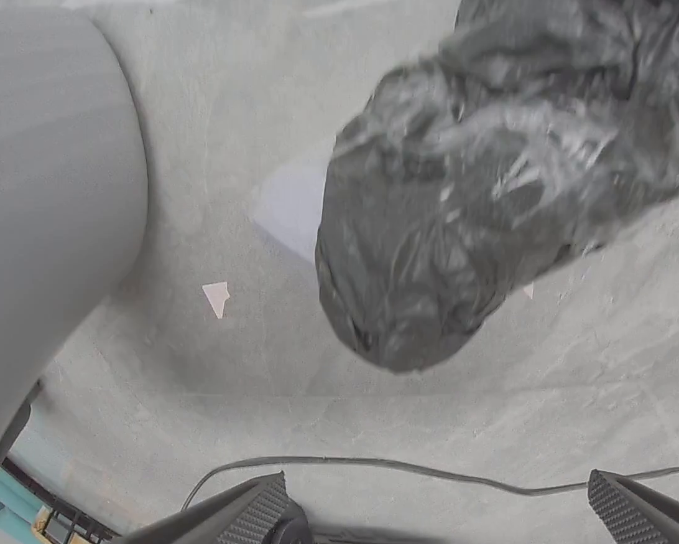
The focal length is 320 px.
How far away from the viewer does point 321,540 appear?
1.314 feet

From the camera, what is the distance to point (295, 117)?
138 mm

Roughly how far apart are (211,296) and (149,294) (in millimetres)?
57

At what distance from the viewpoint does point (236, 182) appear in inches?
6.35

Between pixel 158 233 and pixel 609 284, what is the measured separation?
0.255 metres

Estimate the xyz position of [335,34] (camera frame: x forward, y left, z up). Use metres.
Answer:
(0.116, 0.006, 0.093)

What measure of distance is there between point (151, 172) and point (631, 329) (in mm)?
286

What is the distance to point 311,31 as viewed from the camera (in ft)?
0.388

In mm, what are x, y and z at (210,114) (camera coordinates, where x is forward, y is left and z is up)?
(147, 62, 73)

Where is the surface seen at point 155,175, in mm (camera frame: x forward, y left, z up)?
(171, 102, 53)

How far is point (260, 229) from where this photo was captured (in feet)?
0.560

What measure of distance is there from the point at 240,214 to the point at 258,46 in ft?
0.258

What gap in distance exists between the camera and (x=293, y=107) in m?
0.136

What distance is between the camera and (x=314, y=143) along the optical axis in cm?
14.2

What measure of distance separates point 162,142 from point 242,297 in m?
0.096

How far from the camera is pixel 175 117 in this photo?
0.152m

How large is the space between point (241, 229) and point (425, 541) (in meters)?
0.482

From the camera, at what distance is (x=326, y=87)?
5.05 inches
